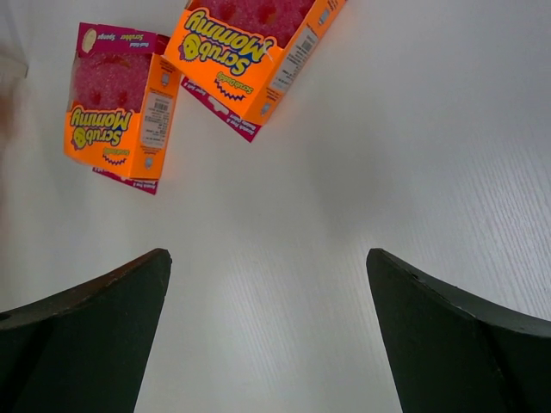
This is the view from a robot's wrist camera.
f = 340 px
Query: If I tell the robot to shift its gripper leftward in the camera frame, will that help it reach the magenta sponge at pixel (x=109, y=79)?
Result: yes
Query: Does the magenta sponge at pixel (x=109, y=79) lie within pixel columns 0 to width / 2?
Result: yes
